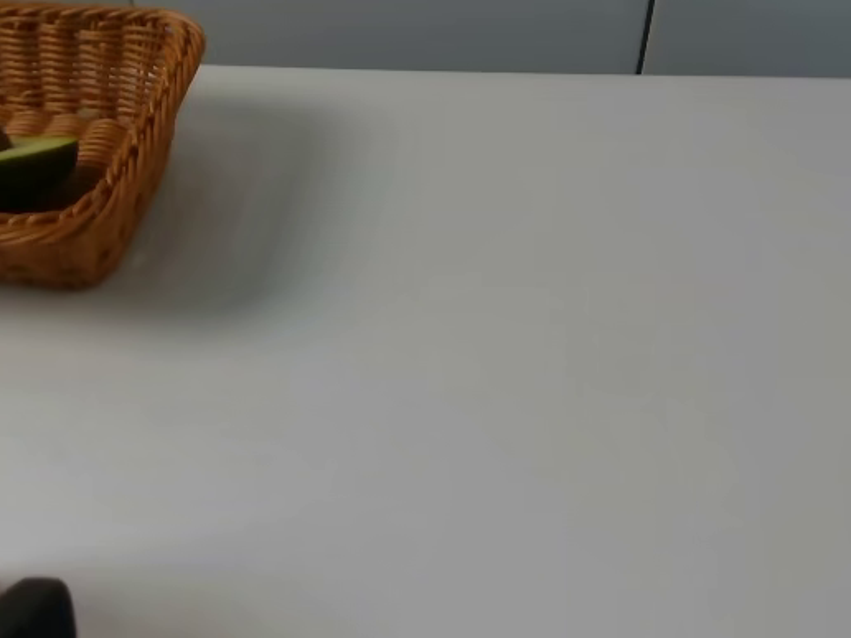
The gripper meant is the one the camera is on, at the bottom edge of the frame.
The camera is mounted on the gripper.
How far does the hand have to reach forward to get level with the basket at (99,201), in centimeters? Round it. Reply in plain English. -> The basket at (99,201) is 36 cm ahead.
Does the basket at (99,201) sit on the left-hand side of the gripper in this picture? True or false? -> True
